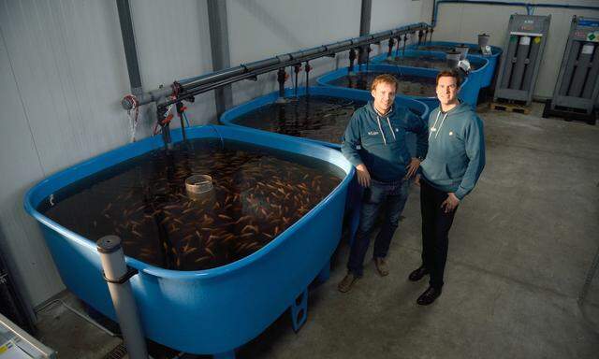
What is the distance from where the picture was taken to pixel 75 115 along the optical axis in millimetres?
2426

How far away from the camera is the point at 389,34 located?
5914mm

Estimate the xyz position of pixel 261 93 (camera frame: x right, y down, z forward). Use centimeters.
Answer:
(-40, -92, 416)

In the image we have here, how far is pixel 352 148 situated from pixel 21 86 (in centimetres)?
191

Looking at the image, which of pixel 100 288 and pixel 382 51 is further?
pixel 382 51

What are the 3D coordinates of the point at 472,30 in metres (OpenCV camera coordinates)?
(3.56, -3.08, 8.05)

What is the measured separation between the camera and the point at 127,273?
1.55m

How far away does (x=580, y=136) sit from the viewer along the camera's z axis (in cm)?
578

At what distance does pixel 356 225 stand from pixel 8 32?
2371 millimetres

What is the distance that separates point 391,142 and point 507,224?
1.89 metres

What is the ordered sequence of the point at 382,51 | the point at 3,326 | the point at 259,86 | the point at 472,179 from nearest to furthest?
the point at 3,326, the point at 472,179, the point at 259,86, the point at 382,51

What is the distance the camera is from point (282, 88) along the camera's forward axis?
13.4ft

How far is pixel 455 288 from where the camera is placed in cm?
282

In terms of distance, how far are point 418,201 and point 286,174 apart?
6.24 ft

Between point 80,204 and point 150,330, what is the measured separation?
0.95 metres

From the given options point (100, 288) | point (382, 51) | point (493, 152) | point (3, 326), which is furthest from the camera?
point (382, 51)

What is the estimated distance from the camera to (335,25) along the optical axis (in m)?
5.14

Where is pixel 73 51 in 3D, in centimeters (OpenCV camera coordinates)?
(-135, -76, 233)

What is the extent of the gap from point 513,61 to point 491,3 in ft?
5.43

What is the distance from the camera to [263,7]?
12.4ft

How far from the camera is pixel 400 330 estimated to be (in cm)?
245

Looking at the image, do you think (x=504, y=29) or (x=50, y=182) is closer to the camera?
(x=50, y=182)

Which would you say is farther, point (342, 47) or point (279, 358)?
point (342, 47)
